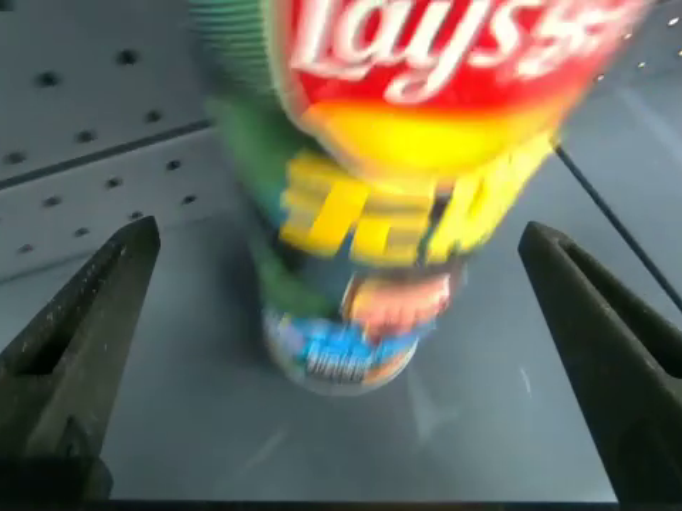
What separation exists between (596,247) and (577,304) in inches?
4.11

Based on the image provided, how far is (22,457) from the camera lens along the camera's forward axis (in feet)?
0.20

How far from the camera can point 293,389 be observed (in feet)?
0.56

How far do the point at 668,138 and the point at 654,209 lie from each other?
4.2 centimetres

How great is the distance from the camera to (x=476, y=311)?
177 mm

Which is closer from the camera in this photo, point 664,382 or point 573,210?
point 664,382

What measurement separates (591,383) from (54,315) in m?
0.11

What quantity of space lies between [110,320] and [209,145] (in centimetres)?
10.6

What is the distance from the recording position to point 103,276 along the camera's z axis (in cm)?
9.5

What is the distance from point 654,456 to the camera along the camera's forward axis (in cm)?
8.3

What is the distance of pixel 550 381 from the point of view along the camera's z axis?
166 mm

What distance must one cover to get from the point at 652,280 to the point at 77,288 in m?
0.20

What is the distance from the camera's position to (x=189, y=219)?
203mm

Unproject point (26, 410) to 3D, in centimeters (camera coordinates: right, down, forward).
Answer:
(-4.8, 2.4, 6.6)

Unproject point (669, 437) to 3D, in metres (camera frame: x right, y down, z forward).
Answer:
(0.053, 0.030, 0.079)

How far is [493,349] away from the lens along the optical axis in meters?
0.17

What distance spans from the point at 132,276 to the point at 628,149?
0.708 ft

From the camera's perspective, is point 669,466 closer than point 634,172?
Yes

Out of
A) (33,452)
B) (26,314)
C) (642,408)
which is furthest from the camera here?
(26,314)

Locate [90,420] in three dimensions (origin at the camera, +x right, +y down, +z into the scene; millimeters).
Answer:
(-46, 31, 81)

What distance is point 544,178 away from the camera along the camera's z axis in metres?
0.21

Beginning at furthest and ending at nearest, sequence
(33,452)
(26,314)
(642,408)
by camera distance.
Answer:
(26,314)
(642,408)
(33,452)

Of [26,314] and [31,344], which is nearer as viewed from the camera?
[31,344]
